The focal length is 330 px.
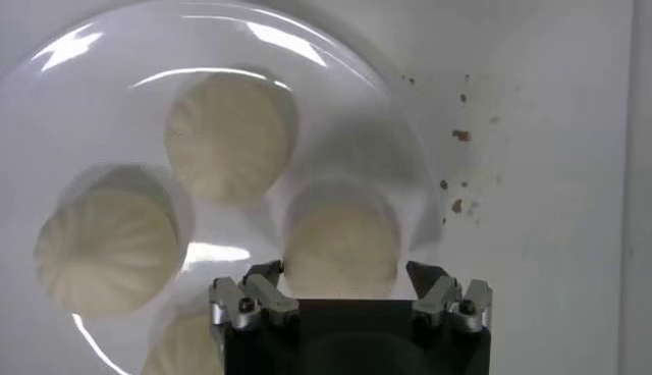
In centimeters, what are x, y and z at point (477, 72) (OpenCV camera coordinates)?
(11.6, -9.1, 26.0)

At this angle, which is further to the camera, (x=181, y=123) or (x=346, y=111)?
(x=346, y=111)

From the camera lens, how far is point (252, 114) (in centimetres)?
22.1

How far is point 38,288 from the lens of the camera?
0.22 meters

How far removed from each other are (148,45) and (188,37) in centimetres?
2.6

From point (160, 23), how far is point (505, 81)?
0.25 meters

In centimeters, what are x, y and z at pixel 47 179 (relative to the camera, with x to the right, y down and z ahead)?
(-18.4, -0.6, 21.5)

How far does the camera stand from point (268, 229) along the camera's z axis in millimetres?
241

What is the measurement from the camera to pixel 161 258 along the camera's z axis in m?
0.21

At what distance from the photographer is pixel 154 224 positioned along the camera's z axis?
8.48 inches

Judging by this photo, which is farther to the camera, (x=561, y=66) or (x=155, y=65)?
(x=561, y=66)

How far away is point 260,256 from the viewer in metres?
0.24

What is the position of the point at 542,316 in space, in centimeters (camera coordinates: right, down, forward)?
(17.6, 10.5, 27.3)

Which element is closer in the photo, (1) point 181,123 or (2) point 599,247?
(1) point 181,123

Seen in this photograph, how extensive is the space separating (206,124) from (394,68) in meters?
0.14

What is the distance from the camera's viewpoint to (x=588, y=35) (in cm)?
27.1

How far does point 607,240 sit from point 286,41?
0.999ft

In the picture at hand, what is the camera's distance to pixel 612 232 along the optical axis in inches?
10.97

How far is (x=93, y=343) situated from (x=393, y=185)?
0.24 metres

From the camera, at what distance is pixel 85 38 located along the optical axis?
203 millimetres

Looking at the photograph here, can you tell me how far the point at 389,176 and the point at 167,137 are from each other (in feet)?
0.52

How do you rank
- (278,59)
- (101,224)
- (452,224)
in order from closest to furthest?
(101,224), (278,59), (452,224)

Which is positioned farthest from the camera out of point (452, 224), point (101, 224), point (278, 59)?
point (452, 224)
